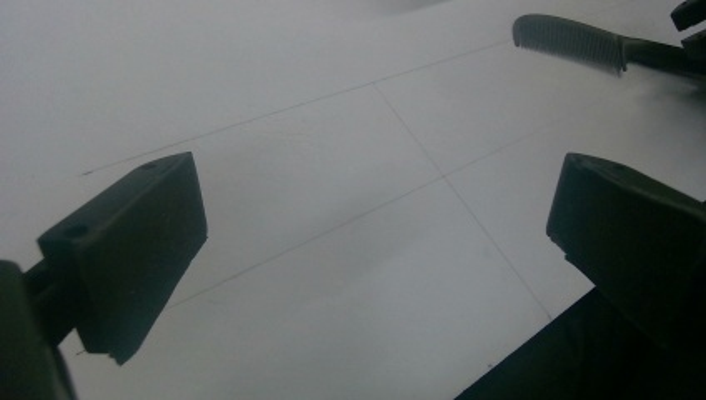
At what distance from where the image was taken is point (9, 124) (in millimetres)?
207

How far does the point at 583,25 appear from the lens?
0.347 metres

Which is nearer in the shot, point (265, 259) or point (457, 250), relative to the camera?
point (265, 259)

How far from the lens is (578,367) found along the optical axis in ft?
0.648

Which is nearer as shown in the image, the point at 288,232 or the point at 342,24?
the point at 288,232

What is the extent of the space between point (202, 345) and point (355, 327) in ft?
0.247

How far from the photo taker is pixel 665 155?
296mm

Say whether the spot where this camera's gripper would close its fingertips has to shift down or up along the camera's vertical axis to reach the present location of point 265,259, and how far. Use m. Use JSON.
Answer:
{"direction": "down", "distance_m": 0.037}

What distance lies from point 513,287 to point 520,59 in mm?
215

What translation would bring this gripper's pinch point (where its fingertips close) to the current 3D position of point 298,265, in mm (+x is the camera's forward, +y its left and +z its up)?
(91, 34, -41)

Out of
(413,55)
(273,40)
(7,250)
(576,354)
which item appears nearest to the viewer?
(7,250)

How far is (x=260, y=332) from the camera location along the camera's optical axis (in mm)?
179

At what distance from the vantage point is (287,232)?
0.207 meters

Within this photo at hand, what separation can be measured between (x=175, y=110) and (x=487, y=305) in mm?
227

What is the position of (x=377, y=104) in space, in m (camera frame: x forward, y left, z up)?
(0.266, -0.018, 0.071)

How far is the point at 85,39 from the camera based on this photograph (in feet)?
0.811

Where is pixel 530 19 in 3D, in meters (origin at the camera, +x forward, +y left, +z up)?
(0.352, -0.174, 0.177)

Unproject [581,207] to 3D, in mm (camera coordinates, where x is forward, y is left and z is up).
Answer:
(83, -53, -2)

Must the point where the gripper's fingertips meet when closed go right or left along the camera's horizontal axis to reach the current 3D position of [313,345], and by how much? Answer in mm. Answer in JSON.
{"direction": "left", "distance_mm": 24}

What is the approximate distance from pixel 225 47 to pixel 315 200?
0.143 m

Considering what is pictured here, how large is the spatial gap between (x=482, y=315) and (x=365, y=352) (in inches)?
2.79

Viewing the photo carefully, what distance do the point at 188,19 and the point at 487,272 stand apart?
0.281 m

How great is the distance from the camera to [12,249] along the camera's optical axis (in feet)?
0.578

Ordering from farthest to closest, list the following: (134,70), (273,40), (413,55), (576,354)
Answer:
(413,55) → (273,40) → (134,70) → (576,354)

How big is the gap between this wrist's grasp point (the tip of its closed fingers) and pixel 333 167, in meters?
0.128

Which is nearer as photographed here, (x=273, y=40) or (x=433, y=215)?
(x=433, y=215)

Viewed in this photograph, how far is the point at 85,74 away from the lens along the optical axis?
0.765 feet
